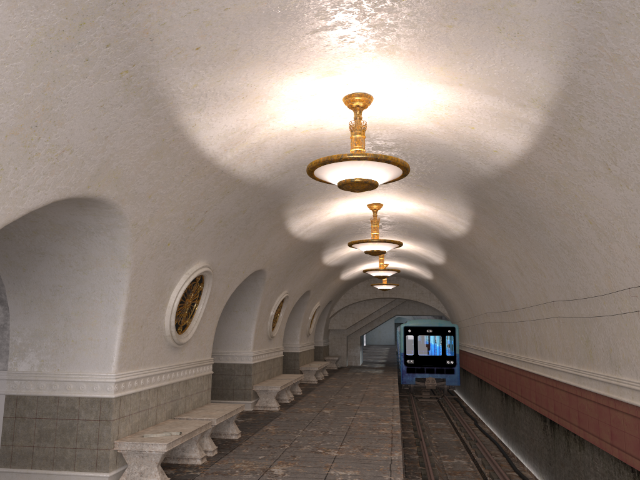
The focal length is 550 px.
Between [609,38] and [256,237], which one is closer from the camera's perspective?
[609,38]

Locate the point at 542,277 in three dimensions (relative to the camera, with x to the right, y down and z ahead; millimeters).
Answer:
(3328, 566, 8301)

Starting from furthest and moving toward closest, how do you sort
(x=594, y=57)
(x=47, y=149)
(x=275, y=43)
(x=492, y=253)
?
1. (x=492, y=253)
2. (x=275, y=43)
3. (x=47, y=149)
4. (x=594, y=57)

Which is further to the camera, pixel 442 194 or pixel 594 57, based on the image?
pixel 442 194

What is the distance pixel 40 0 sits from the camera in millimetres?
3015

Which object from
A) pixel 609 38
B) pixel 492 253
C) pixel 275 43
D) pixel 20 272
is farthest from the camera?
pixel 492 253

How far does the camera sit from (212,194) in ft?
21.6

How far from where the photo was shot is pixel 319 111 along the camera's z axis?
18.9 feet

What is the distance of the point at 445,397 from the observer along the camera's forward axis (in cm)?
2107

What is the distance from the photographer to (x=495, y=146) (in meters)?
5.87

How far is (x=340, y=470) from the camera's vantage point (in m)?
6.90

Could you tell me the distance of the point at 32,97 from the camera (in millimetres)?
3512

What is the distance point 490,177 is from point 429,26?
10.2 feet

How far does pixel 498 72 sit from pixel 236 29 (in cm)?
208

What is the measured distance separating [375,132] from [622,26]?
3.44 metres

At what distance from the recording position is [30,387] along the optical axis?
6.19m

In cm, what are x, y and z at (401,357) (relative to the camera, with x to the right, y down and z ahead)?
(306, 441, 2077)

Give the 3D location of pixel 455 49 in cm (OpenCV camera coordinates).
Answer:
(105, -149, 432)

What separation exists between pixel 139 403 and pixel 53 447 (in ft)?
3.27

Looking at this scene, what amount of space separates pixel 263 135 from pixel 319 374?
14.2 m

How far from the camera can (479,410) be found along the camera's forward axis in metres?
17.6

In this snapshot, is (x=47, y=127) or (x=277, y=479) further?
(x=277, y=479)

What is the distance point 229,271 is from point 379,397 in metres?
7.02
